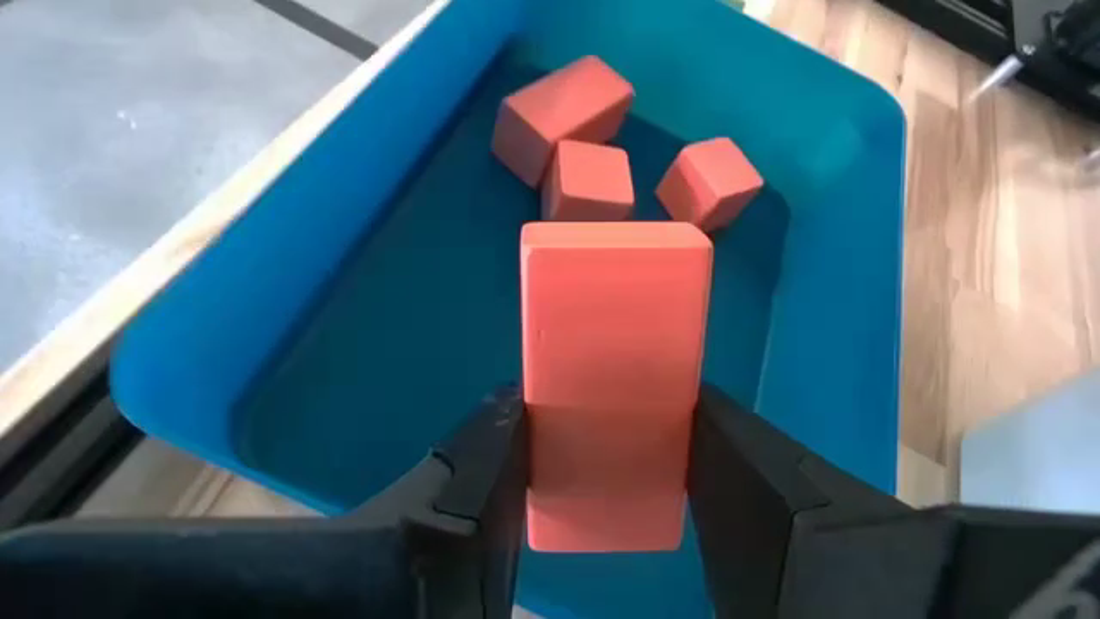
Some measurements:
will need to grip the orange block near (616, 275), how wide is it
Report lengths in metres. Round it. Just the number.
0.03

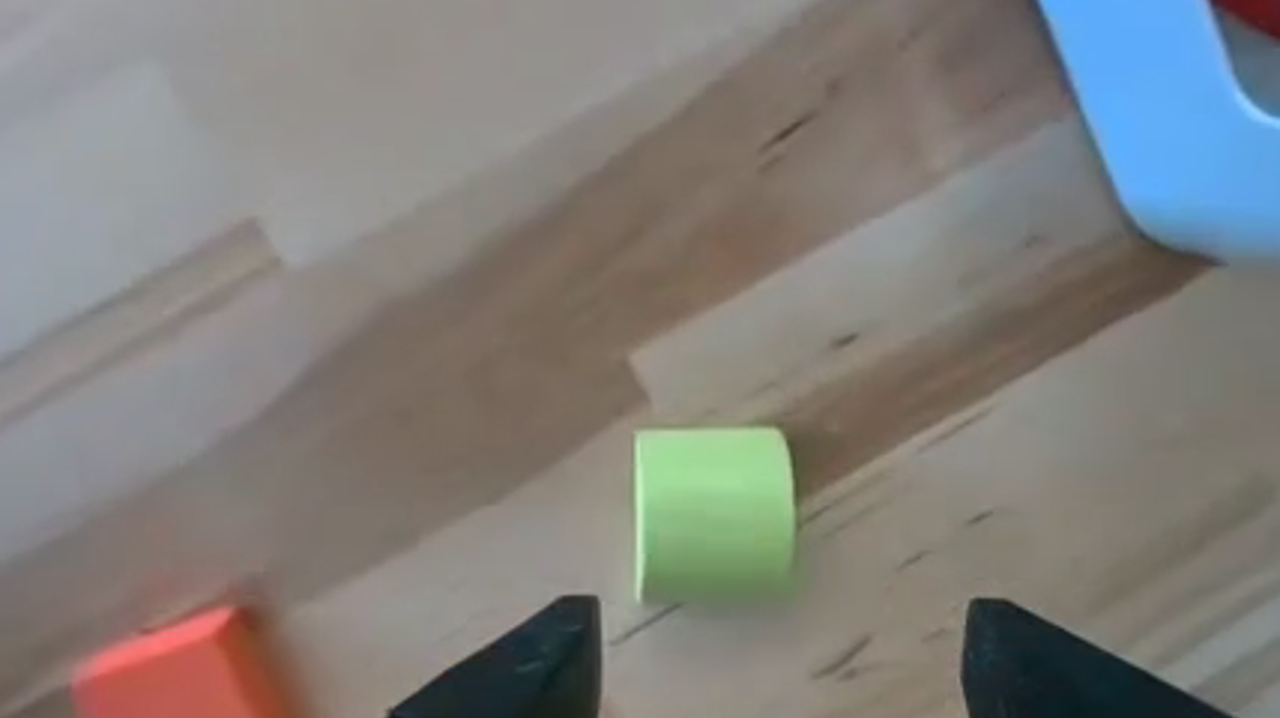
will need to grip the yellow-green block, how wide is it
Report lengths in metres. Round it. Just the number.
0.03

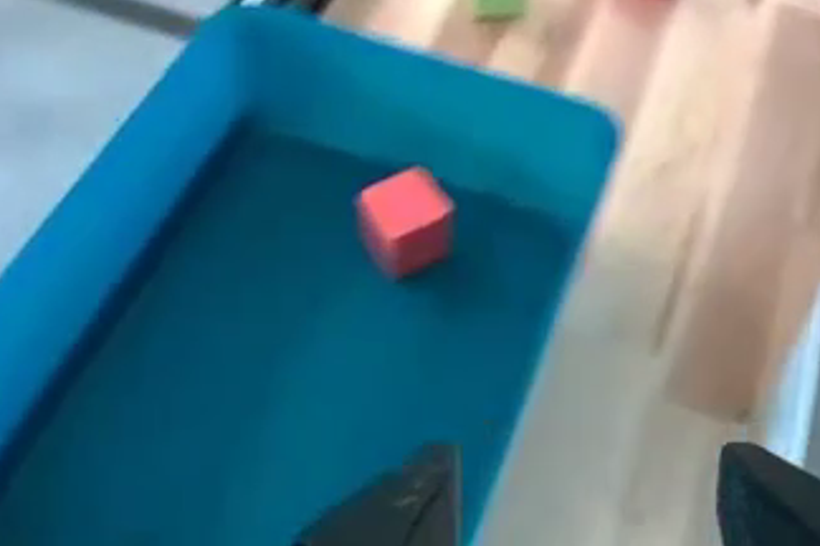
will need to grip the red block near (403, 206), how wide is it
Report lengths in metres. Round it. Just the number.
0.04

